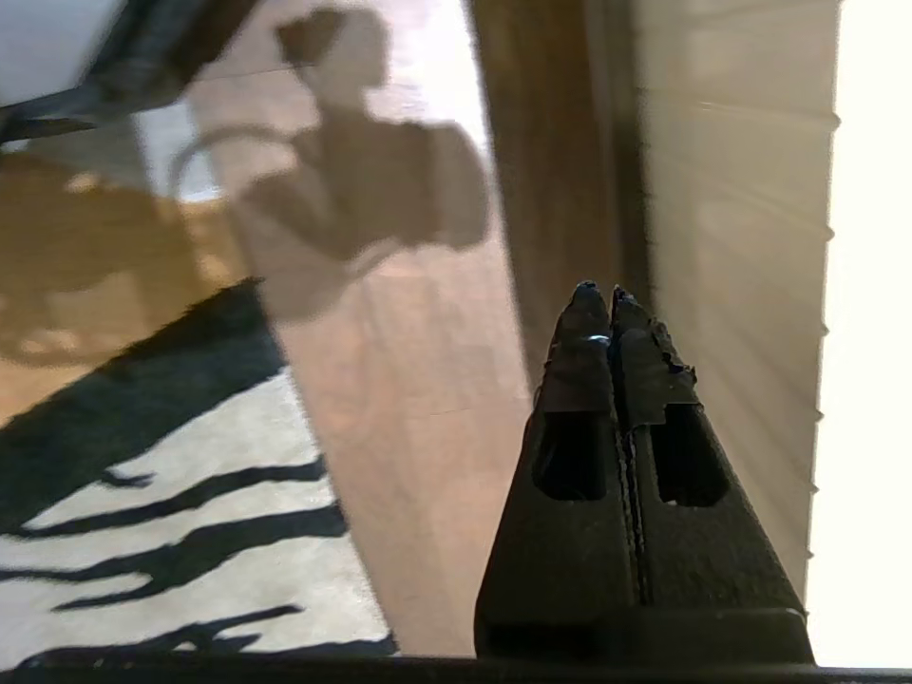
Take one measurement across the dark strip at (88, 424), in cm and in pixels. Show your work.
Physical span ≈ 8.3 cm
Edges: (65, 388), (114, 464)
Apparent span = sqrt((114 - 65)^2 + (464 - 388)^2) = 90 px
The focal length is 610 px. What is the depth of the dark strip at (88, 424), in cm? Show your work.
Distance from the camera = focal length * physical span / apparent span = 610 * 8.3 / 90 = 56.3 cm
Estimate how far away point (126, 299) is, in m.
0.519
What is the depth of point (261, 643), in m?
0.686
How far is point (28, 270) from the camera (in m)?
0.499
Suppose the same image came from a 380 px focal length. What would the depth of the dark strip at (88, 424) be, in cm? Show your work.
Distance from the camera = focal length * physical span / apparent span = 380 * 8.3 / 90 = 35.0 cm
